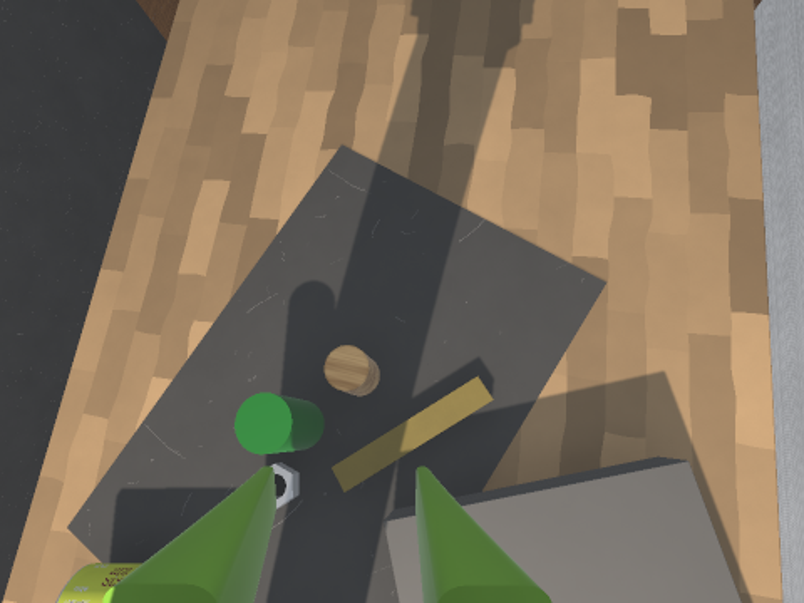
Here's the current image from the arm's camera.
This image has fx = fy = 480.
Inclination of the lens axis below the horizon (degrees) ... 74
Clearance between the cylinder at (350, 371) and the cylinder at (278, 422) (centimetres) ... 3
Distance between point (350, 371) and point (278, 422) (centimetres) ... 7
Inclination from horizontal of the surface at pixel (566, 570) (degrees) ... 0
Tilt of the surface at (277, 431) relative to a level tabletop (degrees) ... 1
